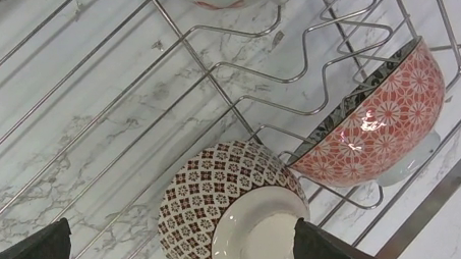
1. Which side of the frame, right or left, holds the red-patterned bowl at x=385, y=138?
right
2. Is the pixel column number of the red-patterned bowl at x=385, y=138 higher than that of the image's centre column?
yes
